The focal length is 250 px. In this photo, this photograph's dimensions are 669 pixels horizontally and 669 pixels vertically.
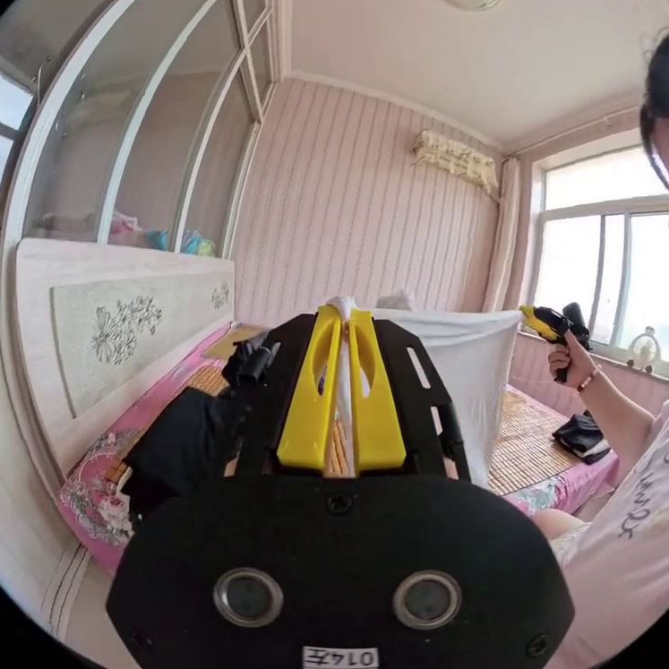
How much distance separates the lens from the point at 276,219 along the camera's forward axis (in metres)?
2.415

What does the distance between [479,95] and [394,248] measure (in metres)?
2.101

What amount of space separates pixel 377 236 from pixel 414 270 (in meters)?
0.564

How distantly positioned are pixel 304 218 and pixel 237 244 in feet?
2.498

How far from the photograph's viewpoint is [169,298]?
1.227 m

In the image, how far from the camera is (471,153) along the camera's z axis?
2.233 metres

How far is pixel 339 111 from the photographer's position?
7.150ft

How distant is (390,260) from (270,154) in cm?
177.9

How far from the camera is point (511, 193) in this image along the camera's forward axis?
240.6 centimetres

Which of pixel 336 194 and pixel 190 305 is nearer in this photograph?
pixel 190 305

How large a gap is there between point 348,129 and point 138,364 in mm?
2960

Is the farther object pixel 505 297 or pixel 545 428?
pixel 505 297

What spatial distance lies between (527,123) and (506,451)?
11.294 feet

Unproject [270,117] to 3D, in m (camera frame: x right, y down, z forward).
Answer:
(-0.770, -2.384, 2.114)

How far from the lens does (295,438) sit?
6.9 cm

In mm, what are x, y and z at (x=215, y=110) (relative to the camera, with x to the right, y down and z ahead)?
(-780, -1358, 1076)

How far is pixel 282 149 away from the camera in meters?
2.236

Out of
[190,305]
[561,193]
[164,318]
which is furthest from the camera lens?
[561,193]

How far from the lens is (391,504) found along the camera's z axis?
4.9cm

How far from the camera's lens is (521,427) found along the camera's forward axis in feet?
4.255

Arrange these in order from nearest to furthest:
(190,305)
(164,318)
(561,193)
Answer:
(164,318), (190,305), (561,193)

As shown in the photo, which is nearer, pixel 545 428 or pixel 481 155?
pixel 545 428

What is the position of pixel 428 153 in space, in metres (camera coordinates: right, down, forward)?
(1.056, -2.017, 2.254)
